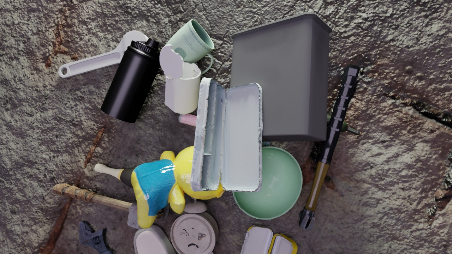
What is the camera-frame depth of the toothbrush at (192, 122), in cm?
74.1
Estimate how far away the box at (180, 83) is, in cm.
70.3
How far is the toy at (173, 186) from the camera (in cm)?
67.4
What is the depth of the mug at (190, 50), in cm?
75.1
